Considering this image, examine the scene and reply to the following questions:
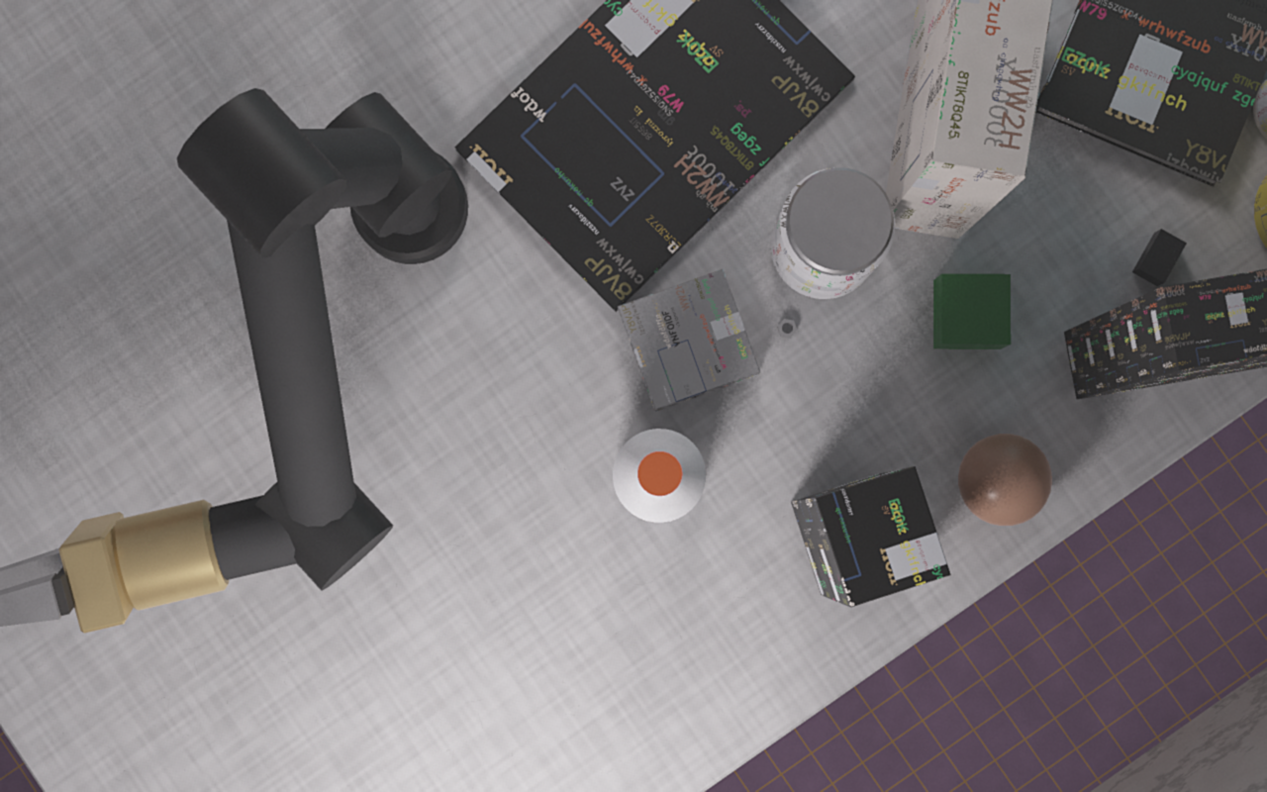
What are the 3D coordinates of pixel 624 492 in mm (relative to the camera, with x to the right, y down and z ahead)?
(-6, 66, 1337)

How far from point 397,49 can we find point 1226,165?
0.621m

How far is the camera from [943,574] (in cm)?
123.0

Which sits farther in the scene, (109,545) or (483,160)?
(483,160)

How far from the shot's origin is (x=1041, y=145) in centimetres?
146.1

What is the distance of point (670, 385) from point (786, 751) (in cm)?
83.1

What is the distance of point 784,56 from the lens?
1456 millimetres

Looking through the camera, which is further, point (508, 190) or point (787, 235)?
point (508, 190)

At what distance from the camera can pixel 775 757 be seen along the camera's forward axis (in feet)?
7.025

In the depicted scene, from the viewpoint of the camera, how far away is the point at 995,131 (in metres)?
1.200

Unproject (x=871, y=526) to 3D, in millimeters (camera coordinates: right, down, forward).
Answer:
(150, 82, 1233)

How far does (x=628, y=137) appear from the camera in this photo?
145.3 cm

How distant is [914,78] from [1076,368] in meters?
0.244

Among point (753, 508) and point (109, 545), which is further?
point (753, 508)

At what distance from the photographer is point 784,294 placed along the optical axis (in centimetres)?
145.5

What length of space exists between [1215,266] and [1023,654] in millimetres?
789

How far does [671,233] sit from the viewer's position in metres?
1.448
